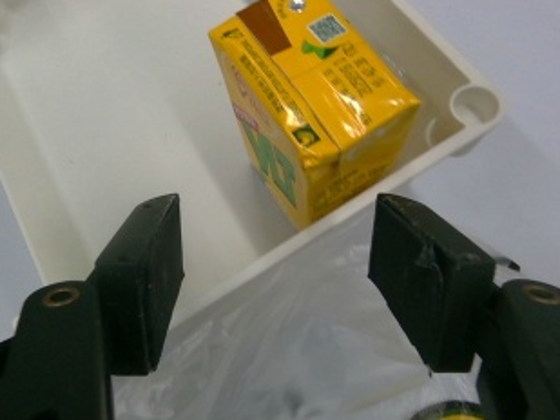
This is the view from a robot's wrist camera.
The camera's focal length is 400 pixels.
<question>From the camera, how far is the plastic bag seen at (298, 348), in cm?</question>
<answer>Approximately 19.2cm</answer>
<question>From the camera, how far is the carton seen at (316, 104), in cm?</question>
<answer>Approximately 11.8cm</answer>
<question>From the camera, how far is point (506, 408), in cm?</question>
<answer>Approximately 6.6cm</answer>
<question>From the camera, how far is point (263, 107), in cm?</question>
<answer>Approximately 12.4cm</answer>
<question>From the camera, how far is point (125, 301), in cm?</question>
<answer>Approximately 6.9cm</answer>
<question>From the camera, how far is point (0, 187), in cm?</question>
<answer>Approximately 24.4cm</answer>
